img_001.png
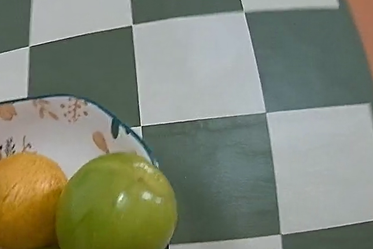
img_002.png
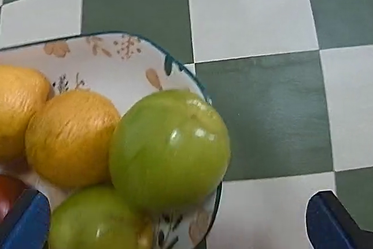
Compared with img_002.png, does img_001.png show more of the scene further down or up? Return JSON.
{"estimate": "up"}
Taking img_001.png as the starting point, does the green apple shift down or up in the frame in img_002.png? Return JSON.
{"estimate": "up"}
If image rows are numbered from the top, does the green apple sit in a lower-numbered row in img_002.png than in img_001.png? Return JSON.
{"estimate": "yes"}
